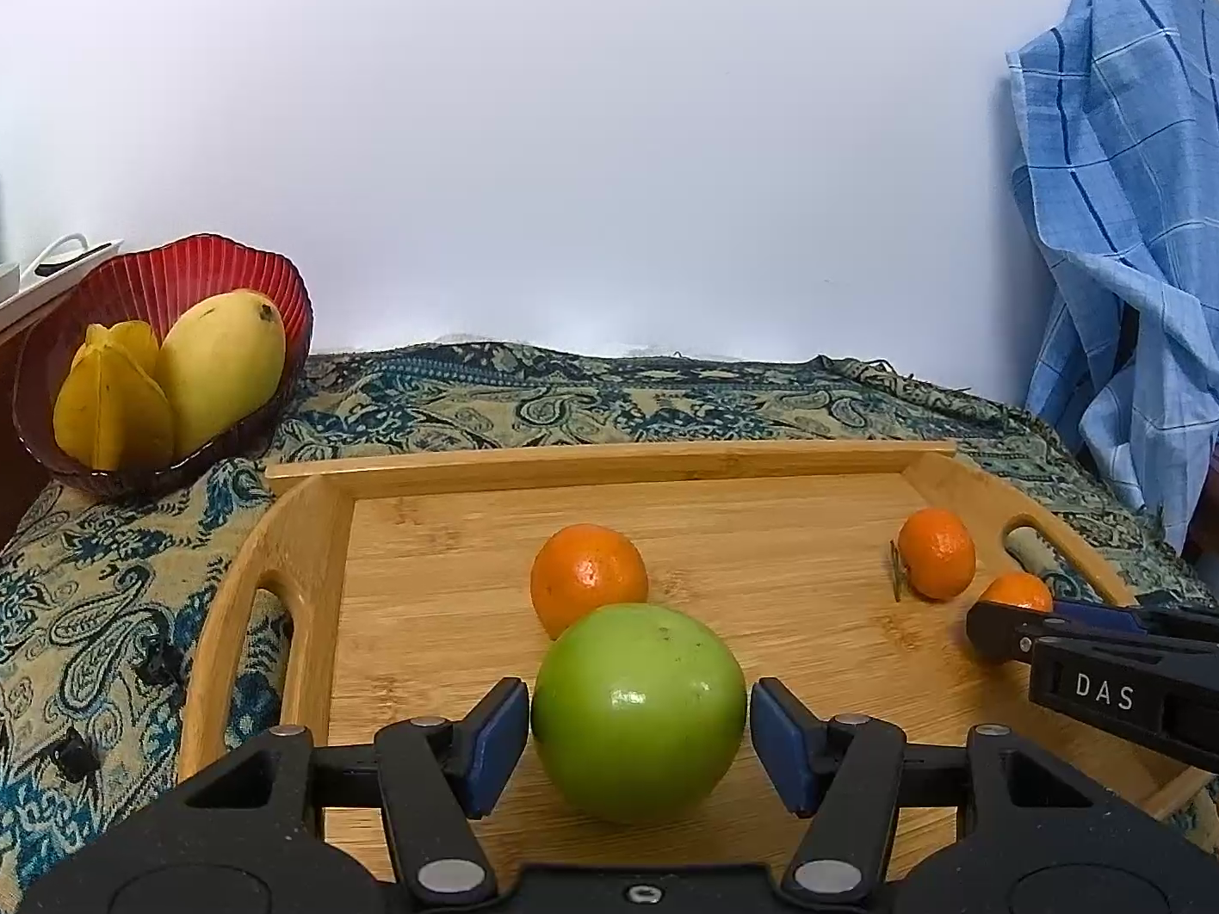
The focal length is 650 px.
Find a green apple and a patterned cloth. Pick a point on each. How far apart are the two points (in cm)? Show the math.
Green apple: pixel (639, 705), depth ≈ 13.6 cm
Patterned cloth: pixel (151, 592), depth ≈ 22.2 cm
Difference across the image ≈ 21.6 cm
Depth difference = 22.2 − 13.6 = 8.6 cm
Distance = √(difference across the image² + depth difference²) = √(21.6² + 8.6²) = 23.2 cm
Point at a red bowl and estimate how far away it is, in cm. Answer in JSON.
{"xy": [156, 285], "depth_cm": 35.2}
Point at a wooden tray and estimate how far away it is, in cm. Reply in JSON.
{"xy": [399, 565], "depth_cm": 25.2}
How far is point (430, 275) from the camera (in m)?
0.528
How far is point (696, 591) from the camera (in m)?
0.261
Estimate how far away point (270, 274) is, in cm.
37.1
